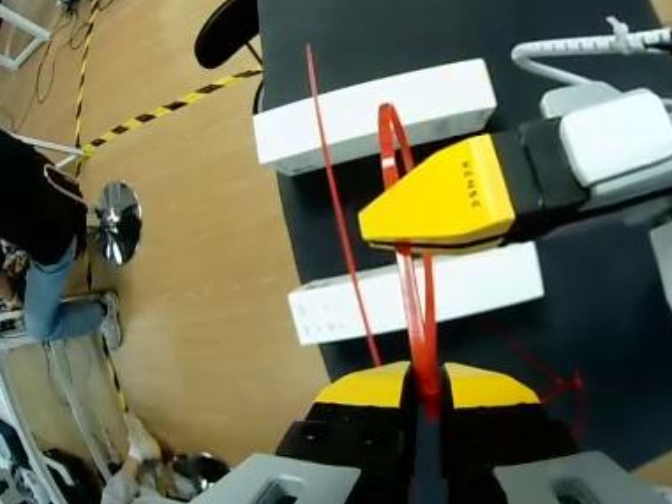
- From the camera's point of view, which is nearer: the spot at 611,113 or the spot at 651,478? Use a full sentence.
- Of the spot at 611,113 and the spot at 651,478, the lower depth value goes to the spot at 611,113.
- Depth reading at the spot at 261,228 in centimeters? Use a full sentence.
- The spot at 261,228 has a depth from the camera of 138.7cm.
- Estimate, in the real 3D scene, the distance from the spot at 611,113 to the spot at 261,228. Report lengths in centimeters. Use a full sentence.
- The actual distance between the spot at 611,113 and the spot at 261,228 is close to 136.1cm.
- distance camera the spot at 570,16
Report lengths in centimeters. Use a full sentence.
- From where the picture was taken, the spot at 570,16 is about 41.7cm away.
